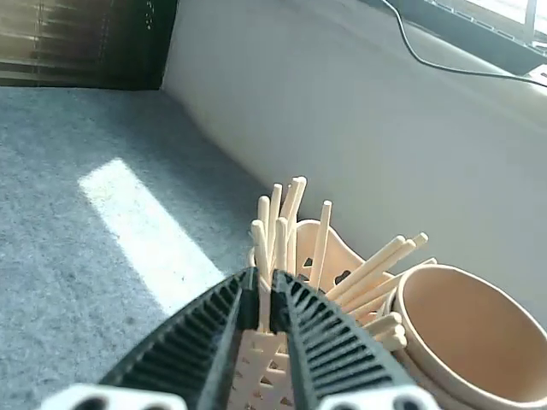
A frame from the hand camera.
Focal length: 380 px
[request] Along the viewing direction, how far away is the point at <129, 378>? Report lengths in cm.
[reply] roughly 8.0 cm
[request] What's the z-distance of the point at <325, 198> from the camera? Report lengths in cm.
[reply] roughly 52.0 cm
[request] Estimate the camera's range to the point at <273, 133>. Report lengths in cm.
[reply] roughly 55.8 cm
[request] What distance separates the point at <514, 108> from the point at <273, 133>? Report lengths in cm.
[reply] roughly 31.4 cm
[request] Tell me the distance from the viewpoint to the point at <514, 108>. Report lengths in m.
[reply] roughly 0.325 m
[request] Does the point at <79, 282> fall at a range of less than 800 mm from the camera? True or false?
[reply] true
